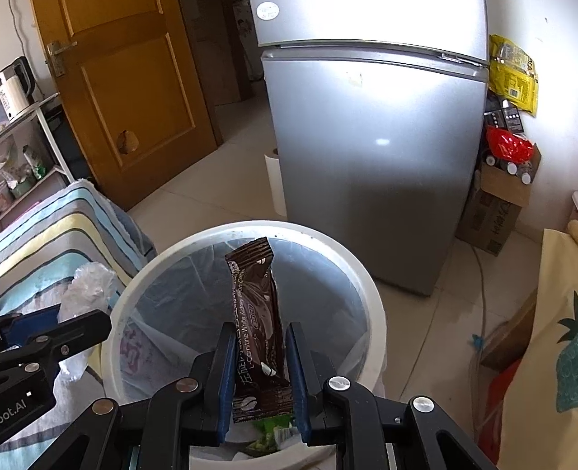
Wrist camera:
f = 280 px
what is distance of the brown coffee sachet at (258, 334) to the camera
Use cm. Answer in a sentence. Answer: It's 11.0cm away.
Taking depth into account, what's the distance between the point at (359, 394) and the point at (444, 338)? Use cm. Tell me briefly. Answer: approx 71.4cm
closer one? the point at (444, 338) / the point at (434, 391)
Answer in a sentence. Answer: The point at (434, 391) is nearer the lens.
